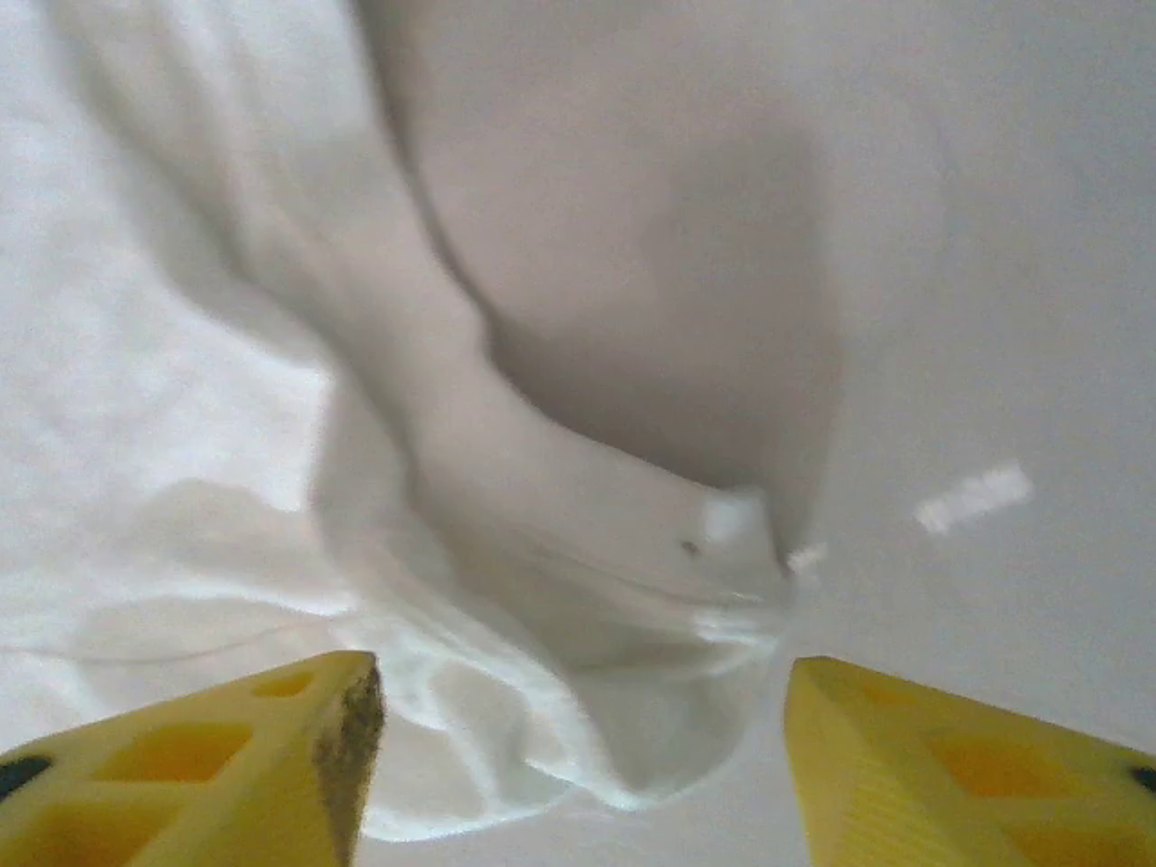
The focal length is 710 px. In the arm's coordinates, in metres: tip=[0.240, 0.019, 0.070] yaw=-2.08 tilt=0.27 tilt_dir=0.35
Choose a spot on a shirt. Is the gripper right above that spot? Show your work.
Shirt: at (542, 596)
Spot straight below the gripper: (635, 535)
Gap right in the image: about -0.018 m
Gap up in the image: about -0.015 m
Image right, in the arm's axes = (cos(yaw), sin(yaw)) = (cos(-2.08), sin(-2.08)) = (-0.487, -0.873)
Image up, in the arm's axes = (-sin(yaw), cos(yaw)) = (0.873, -0.487)
Move = gap right * image right + gap up * image up = -0.018 * (-0.487, -0.873) + (-0.015) * (0.873, -0.487) = (-0.004, 0.023) m
Target = tip + move = (0.240, 0.019) + (-0.004, 0.023) = (0.236, 0.042) m
Length of the move = sqrt((-0.004)^2 + 0.023^2) = 0.023 m
Lined up (within 0.02 m)? 0.023 >= 0.02, so no
